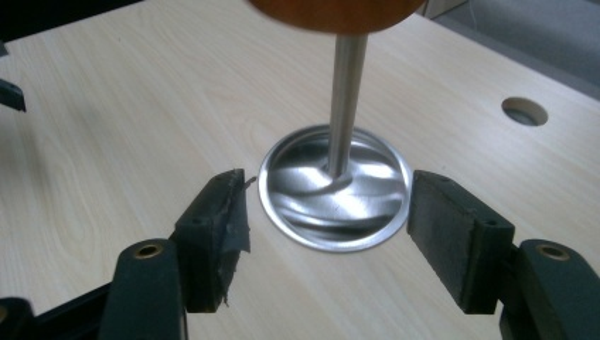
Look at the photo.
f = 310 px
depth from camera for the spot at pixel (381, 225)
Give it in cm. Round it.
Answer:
26
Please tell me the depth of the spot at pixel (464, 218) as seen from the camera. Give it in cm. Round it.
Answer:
7
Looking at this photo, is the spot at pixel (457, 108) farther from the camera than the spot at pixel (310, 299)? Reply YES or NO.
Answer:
YES
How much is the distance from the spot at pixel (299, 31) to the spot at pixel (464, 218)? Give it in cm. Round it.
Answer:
44
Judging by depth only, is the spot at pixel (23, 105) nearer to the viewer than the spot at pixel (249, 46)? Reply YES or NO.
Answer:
YES
